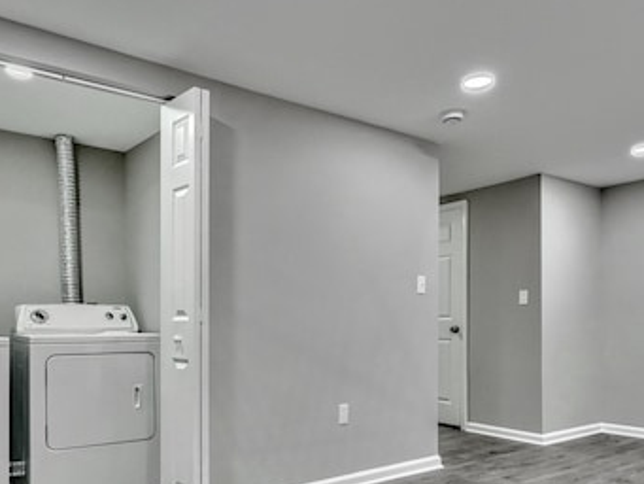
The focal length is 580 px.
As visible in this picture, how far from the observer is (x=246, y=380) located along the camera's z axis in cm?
303

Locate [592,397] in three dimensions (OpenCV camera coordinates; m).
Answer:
(2.40, 1.41, 5.34)

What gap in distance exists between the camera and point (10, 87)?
3168 millimetres

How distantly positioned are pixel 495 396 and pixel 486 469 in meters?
1.27

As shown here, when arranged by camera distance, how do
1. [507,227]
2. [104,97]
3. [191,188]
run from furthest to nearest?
1. [507,227]
2. [104,97]
3. [191,188]

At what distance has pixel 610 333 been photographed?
17.9 ft

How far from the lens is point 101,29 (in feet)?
8.31

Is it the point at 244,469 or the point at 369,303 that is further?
the point at 369,303

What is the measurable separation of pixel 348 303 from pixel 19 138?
8.00ft

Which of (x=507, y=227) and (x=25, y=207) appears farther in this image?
(x=507, y=227)

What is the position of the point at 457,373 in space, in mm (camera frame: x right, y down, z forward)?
(1235, 1219, 5402)

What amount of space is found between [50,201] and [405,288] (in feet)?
8.14

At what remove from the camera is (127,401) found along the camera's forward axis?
3191 mm

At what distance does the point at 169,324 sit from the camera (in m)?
2.78

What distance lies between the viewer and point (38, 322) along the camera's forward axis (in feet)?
11.2

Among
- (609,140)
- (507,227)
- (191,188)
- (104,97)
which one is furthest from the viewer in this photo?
(507,227)

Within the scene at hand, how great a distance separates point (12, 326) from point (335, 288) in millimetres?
2138

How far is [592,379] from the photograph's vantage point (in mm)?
5367

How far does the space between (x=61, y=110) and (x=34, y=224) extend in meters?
0.85

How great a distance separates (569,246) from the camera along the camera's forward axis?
207 inches

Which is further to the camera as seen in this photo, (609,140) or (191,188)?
(609,140)

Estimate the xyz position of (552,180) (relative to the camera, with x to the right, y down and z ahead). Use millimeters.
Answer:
(1900, -486, 5165)

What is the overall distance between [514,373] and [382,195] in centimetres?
220
